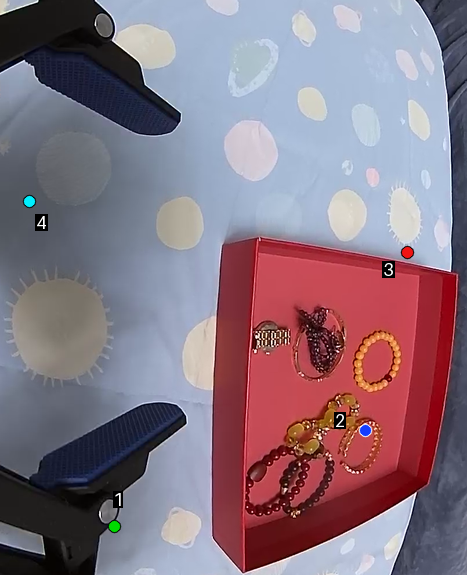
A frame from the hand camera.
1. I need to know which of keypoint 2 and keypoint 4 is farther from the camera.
keypoint 2
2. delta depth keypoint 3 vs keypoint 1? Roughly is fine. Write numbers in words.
fourteen centimetres
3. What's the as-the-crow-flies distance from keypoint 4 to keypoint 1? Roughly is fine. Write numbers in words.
twenty-two centimetres
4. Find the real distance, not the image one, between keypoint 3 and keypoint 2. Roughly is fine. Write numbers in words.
nineteen centimetres
